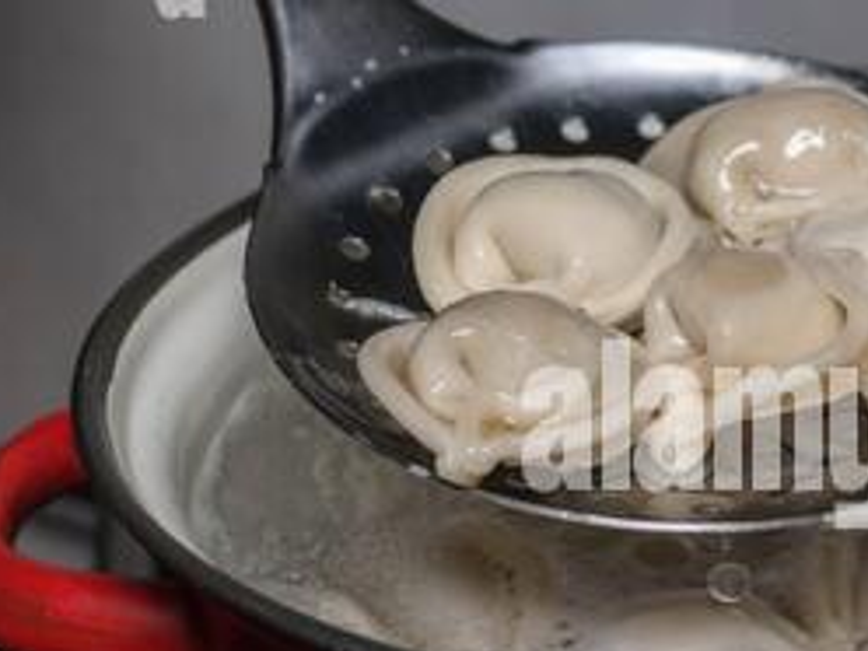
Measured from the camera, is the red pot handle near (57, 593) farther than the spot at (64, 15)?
Nope.
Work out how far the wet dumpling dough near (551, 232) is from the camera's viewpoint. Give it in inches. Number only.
19.2
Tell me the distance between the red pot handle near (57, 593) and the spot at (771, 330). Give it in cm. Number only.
10.4
